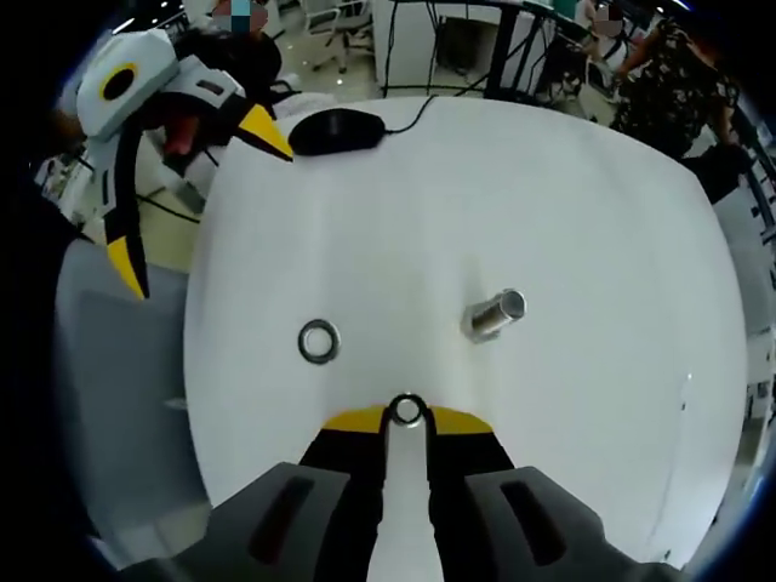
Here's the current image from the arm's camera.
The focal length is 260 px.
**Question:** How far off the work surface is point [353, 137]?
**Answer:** ~0.6 inches

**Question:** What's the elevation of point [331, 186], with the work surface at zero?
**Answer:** ~0.0 inches

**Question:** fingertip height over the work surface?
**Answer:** ~2.3 inches

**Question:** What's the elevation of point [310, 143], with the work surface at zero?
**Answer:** ~0.7 inches

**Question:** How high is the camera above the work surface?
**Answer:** ~7.7 inches

